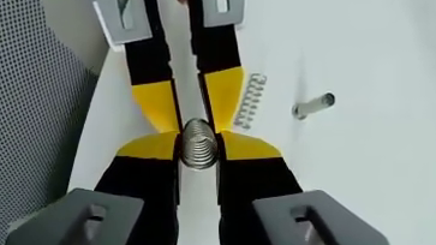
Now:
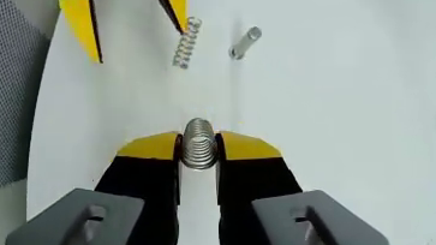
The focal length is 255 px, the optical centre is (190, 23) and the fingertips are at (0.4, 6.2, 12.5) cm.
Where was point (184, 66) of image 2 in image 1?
[247, 126]
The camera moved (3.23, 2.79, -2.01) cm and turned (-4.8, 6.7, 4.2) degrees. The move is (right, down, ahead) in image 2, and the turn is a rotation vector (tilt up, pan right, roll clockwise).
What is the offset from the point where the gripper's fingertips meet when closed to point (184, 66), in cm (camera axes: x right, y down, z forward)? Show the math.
Match in image 1: (247, 126)
Lens distortion: too large to triangulate
Depth by eye ≈ 25.1 cm
Right of the camera = (x - centre x) × depth / focal length = (184 - 190) × 25.1 / 255 = -0.6 cm
Down from the camera = (y - centre y) × depth / focal length = (66 - 23) × 25.1 / 255 = 4.2 cm
Offset = (right, down, depth) - fingertips = (-0.6, 4.2, 25.1) - (0.4, 6.2, 12.5) = (-1.0, -2.0, 12.6) cm
Between the fingers? no
